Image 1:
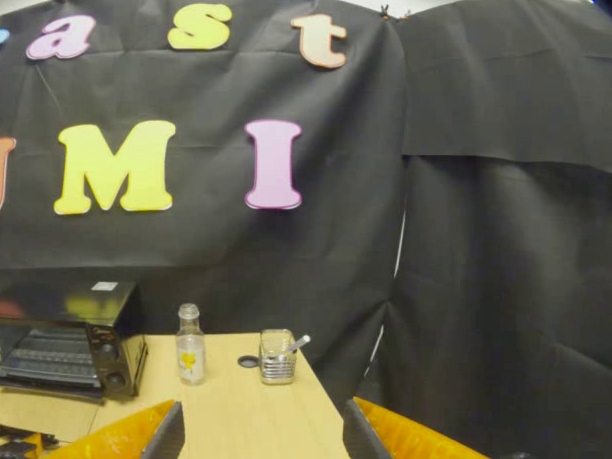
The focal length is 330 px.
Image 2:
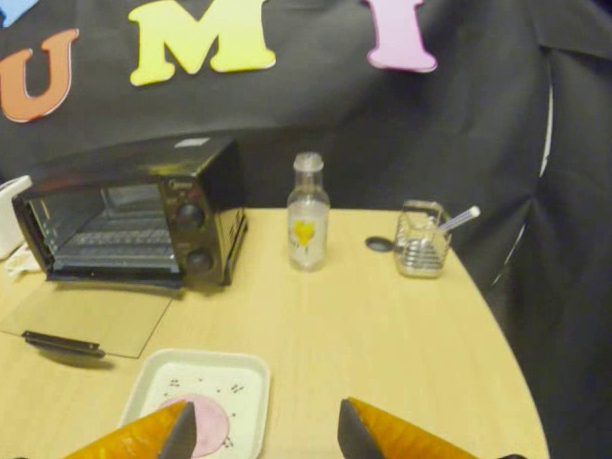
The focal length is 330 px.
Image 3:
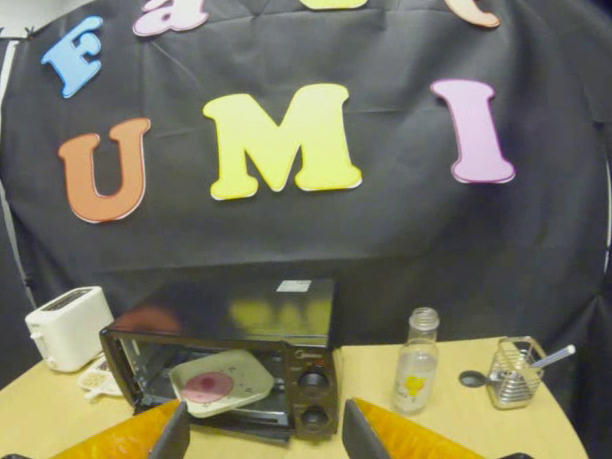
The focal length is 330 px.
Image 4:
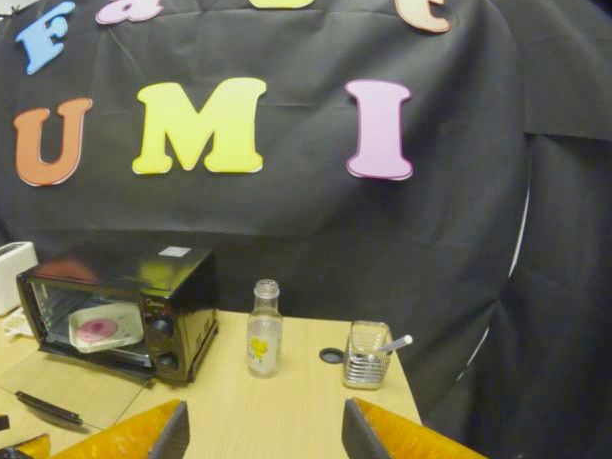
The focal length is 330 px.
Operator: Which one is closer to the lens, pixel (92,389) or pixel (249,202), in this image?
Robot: pixel (92,389)
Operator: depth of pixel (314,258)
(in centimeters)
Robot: 83.6
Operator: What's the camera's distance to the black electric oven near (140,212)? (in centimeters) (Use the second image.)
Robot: 56.9
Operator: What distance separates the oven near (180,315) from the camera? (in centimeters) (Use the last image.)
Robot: 43.7
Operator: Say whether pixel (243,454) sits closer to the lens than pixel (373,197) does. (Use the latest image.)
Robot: Yes
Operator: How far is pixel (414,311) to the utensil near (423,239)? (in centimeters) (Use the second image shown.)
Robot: 12.7
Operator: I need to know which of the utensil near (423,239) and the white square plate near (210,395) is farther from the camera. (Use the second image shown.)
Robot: utensil
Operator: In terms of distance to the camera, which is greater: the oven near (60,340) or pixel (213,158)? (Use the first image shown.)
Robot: pixel (213,158)
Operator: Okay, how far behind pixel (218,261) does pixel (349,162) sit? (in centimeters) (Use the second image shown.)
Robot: 35.4
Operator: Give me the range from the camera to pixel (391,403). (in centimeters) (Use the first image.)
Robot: 96.9
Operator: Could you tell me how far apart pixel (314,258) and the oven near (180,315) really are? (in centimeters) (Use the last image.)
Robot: 45.4
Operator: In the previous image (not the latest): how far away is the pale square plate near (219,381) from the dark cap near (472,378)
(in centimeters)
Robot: 44.8
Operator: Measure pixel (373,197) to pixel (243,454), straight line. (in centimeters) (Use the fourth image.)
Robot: 69.4
